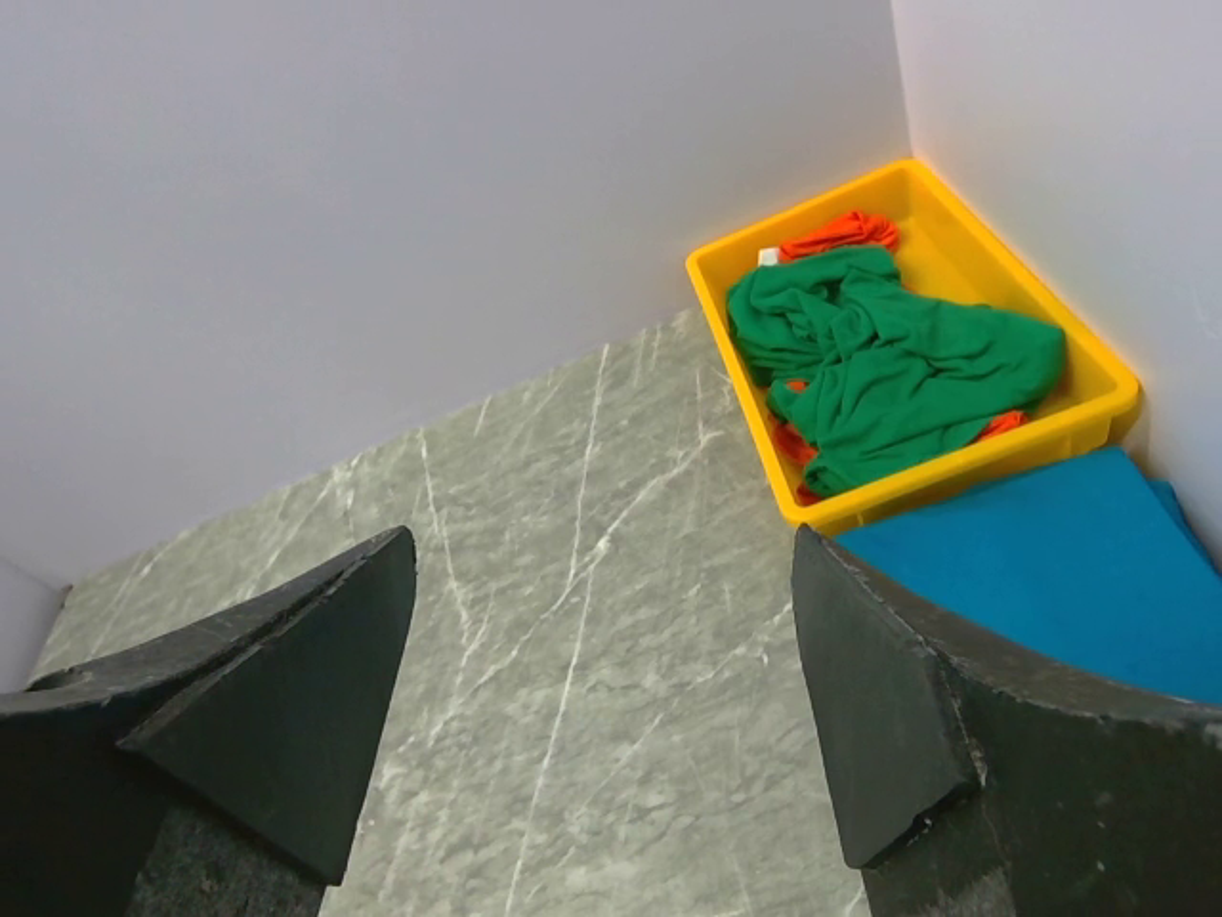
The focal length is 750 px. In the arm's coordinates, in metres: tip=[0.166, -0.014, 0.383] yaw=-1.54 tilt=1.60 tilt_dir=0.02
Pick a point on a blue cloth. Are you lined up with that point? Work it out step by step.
Blue cloth: pixel (1072, 554)
Where the gripper would land, going straight down: (894, 911)
Offset right in the picture ~ 0.154 m
Offset up in the picture ~ 0.183 m
Picture right, in the arm's axes = (cos(yaw), sin(yaw)) = (cos(-1.54), sin(-1.54)) = (0.031, -1.000)
Picture up, in the arm's axes = (-sin(yaw), cos(yaw)) = (1.000, 0.031)
Move = offset right * picture right + offset up * picture up = 0.154 * (0.031, -1.000) + 0.183 * (1.000, 0.031) = (0.188, -0.148) m
Target = tip + move = (0.166, -0.014) + (0.188, -0.148) = (0.354, -0.162) m
Distance to move = sqrt(0.188**2 + (-0.148)**2) = 0.239 m
Lined up (within 0.02 m)? 0.239 >= 0.02, so no
